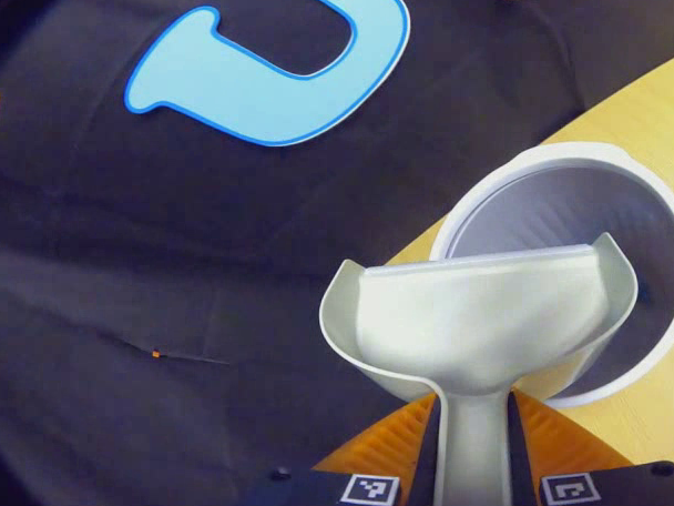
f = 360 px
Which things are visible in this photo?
In view are a pale dustpan, a white bin, a light blue curved object, dark fabric, a yellow wooden surface and a gripper with orange fingers.
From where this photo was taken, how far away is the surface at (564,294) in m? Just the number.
0.14
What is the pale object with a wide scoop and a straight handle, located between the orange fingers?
It is a dustpan.
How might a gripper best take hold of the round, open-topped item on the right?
Pinch its rim from above.
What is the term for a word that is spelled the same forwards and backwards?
Such a word is called a palindrome.
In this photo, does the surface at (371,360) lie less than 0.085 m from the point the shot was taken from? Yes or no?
No.
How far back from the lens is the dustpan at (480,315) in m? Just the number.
0.15
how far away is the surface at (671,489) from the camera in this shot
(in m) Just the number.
0.03
